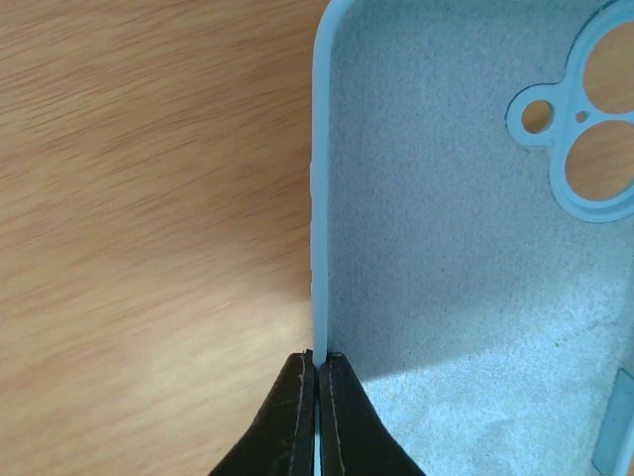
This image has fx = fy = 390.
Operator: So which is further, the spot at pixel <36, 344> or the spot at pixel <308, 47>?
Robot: Farther: the spot at pixel <36, 344>
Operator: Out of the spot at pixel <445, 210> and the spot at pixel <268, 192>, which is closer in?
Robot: It looks like the spot at pixel <445, 210> is nearer.
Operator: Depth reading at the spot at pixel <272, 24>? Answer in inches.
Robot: The camera is 3.7 inches from the spot at pixel <272, 24>.
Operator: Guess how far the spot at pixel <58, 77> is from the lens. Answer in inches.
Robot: I'd estimate 3.8 inches.
